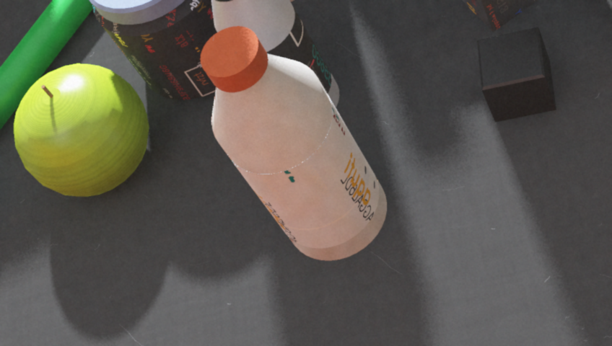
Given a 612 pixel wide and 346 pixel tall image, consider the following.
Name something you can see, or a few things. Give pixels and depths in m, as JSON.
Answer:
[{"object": "block", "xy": [516, 75], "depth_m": 0.716}]

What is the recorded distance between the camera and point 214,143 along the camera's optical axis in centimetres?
81.2

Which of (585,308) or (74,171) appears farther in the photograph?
(74,171)

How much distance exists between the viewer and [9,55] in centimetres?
88.3

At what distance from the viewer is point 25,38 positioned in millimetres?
883

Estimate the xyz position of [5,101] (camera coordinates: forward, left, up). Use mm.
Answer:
(868, 199, 48)

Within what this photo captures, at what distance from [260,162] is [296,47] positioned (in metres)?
0.110

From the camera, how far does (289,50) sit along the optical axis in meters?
0.737

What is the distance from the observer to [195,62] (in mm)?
801

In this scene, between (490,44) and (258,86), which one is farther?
(490,44)

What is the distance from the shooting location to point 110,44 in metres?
0.889

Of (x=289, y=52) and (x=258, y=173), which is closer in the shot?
(x=258, y=173)

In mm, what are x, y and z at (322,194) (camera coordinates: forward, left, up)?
(684, -9, -11)

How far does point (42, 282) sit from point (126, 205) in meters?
0.069

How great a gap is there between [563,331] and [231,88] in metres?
0.210

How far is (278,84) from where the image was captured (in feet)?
2.093

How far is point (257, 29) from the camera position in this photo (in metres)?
0.716

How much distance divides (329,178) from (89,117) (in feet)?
0.550
